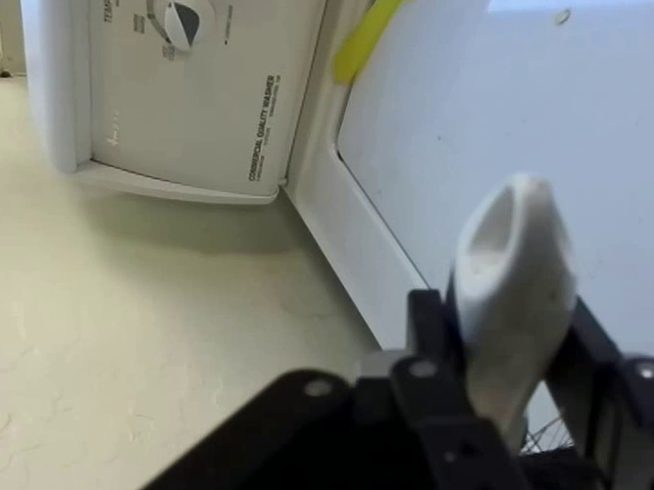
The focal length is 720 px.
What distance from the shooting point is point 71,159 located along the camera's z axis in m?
0.547

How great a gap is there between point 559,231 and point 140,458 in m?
0.413

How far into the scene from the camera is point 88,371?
52.7cm

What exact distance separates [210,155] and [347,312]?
0.579ft

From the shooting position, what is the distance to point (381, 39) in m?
0.454

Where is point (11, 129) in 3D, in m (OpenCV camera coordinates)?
(-0.293, -0.107, 0.687)

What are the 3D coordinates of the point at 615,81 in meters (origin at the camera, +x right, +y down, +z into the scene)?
(0.123, -0.069, 0.301)

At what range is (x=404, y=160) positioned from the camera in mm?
453

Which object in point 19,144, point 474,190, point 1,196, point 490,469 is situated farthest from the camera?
point 19,144

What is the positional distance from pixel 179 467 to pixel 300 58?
1.425 ft

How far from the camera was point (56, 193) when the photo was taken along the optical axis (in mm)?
643

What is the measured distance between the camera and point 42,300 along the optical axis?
22.12 inches

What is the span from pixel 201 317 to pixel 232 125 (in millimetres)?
157

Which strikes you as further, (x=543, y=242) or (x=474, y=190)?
(x=474, y=190)

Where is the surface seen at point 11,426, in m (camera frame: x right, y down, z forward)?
(-0.209, 0.121, 0.487)

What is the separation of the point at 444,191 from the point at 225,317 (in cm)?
24.3

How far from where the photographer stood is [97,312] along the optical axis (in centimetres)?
56.5

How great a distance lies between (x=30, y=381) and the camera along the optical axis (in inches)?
20.18

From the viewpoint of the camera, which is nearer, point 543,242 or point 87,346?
point 543,242

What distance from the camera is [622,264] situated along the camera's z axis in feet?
1.026

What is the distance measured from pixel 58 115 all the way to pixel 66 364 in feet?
0.586

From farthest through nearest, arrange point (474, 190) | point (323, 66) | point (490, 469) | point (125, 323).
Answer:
point (125, 323) → point (323, 66) → point (474, 190) → point (490, 469)

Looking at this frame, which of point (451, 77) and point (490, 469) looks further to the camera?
point (451, 77)
